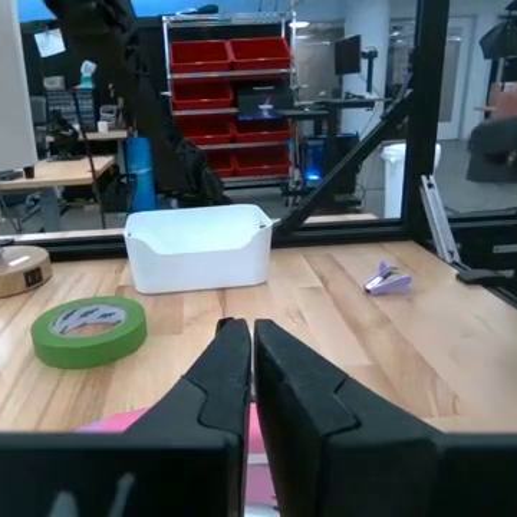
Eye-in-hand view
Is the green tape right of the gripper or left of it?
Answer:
Left
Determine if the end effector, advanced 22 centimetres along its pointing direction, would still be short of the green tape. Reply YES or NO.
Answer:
YES
